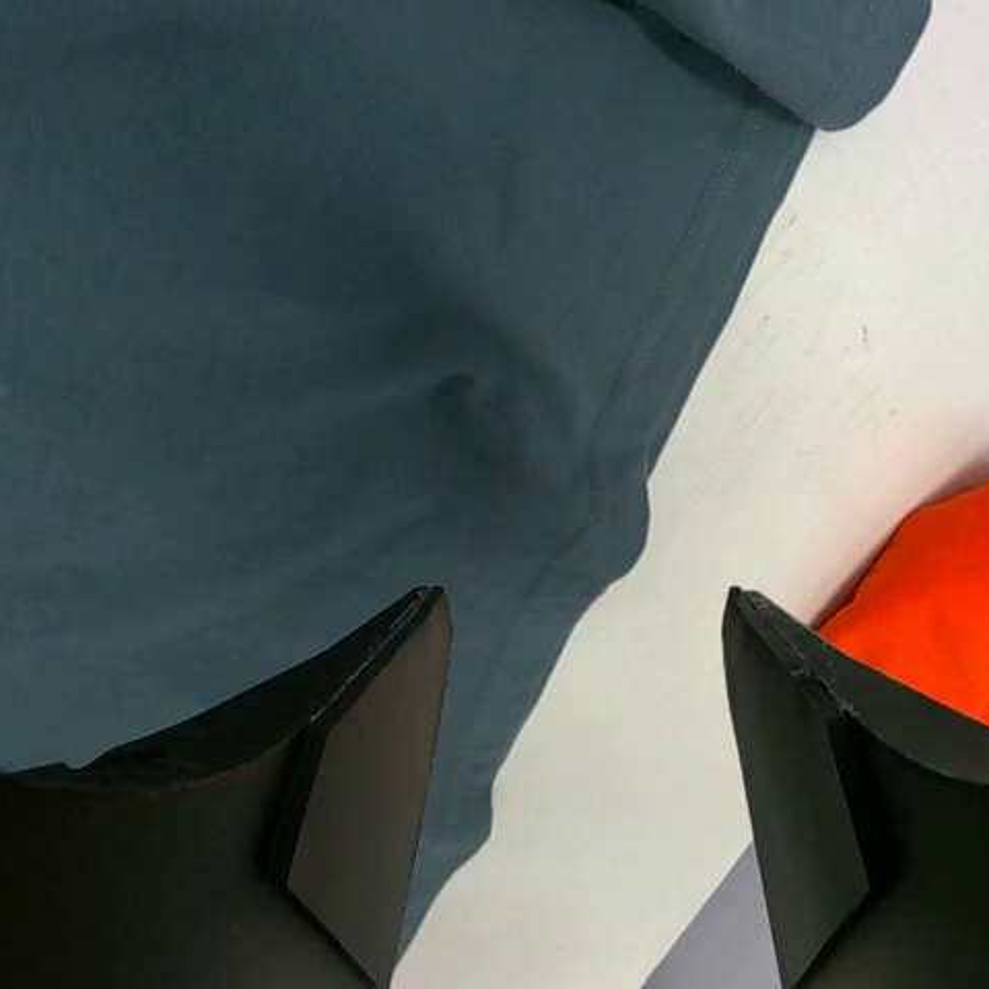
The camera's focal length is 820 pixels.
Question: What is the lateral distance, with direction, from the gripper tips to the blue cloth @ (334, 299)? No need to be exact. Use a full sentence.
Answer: Lining my fingers up with the blue cloth @ (334, 299) takes a sideways move of 6 centimeters left.

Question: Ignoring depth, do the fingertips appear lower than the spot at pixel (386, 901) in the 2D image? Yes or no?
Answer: No.

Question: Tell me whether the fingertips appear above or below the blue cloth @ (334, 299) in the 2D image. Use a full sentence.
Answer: In the 2D image, the fingertips are below the blue cloth @ (334, 299).

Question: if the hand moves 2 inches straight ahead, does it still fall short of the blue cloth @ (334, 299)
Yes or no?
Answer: yes

